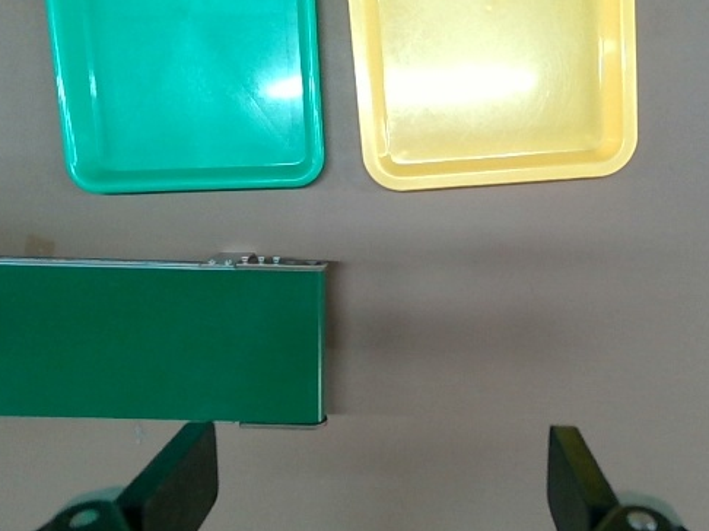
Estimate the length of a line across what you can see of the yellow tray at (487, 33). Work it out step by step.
Actual size ≈ 26.4 cm
Endpoints: (353, 36), (633, 31)
Size in pixels = √((633 − 353)² + (36 − 31)²) = 280 px
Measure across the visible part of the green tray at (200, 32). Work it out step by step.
Actual size ≈ 25.2 cm
Endpoints: (52, 40), (315, 27)
Size in pixels = √((315 − 52)² + (40 − 27)²) = 263 px
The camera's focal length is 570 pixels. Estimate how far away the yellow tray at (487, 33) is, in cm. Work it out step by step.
Depth = focal length × actual size / size in pixels = 570 × 26.4 / 280 = 53.7 cm
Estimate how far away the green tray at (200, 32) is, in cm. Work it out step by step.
Depth = focal length × actual size / size in pixels = 570 × 25.2 / 263 = 54.6 cm
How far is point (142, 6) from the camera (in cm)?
54.7
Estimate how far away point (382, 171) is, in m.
0.549
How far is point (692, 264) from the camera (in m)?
0.584
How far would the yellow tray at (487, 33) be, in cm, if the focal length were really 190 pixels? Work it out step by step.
Depth = focal length × actual size / size in pixels = 190 × 26.4 / 280 = 17.9 cm
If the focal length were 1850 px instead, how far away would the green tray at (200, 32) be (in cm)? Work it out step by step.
Depth = focal length × actual size / size in pixels = 1850 × 25.2 / 263 = 177.3 cm
